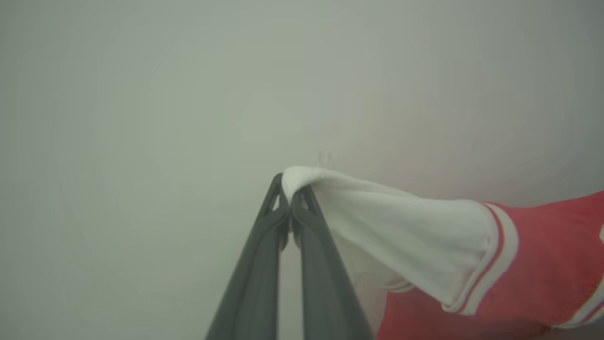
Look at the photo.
The camera depth at pixel 552,40 is 0.250 m.
Comparing how far pixel 236,212 and pixel 259,113 are from the camera, the farther is pixel 236,212.
The estimated depth of pixel 74,57 from the camera is 0.243 m.
Pixel 82,158 lies at roughly 0.270 m from the camera.
From where the picture was taken, pixel 205,81 is about 0.250 m away.
Pixel 72,135 appears at a camera distance of 0.260 m.
From pixel 205,81 to pixel 259,113 it is 0.067 m.
